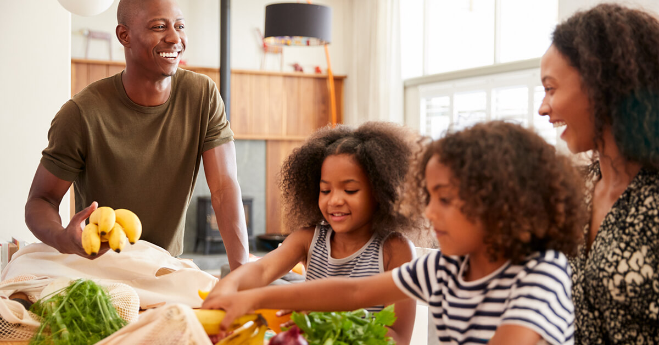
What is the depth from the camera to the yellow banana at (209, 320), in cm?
93.8
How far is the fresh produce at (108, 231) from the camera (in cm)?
120.5
